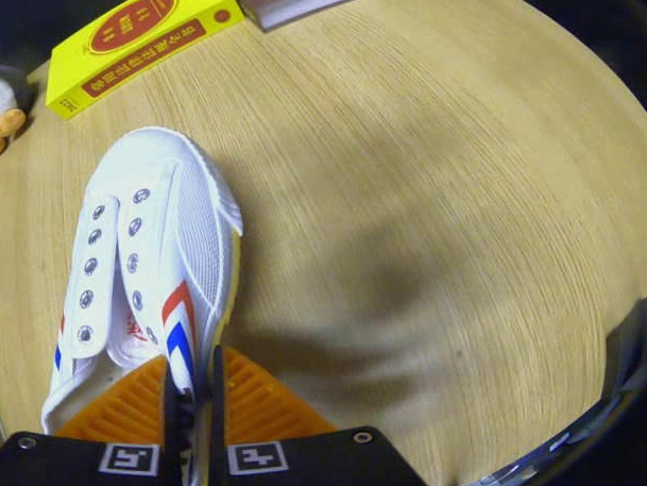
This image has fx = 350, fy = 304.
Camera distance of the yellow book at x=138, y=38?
~11.0 inches
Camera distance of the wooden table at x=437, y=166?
~9.0 inches
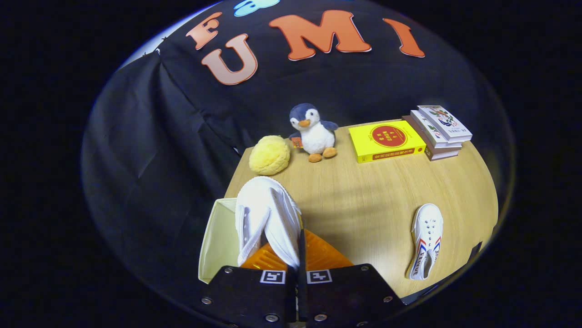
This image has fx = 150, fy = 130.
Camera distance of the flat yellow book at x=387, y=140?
~17.5 inches
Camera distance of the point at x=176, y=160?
~28.5 inches
